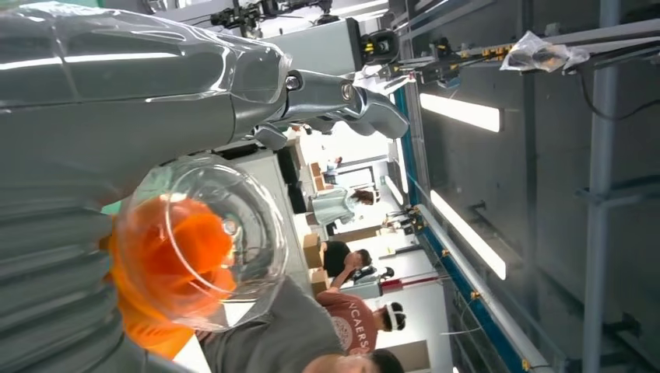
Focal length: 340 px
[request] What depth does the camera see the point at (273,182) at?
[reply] About 8.5 feet from the camera.
